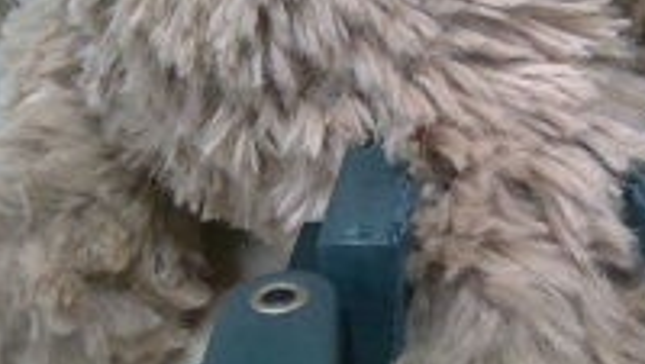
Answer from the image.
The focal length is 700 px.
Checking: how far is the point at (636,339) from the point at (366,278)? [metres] Approx. 0.030 m
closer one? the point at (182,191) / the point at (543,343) The point at (543,343)
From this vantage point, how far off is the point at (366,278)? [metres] Approx. 0.074 m
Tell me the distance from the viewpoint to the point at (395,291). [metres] Approx. 0.075 m
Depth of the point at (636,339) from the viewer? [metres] Approx. 0.072 m
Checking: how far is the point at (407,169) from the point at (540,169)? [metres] Approx. 0.016 m
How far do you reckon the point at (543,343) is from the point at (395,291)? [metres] Approx. 0.017 m
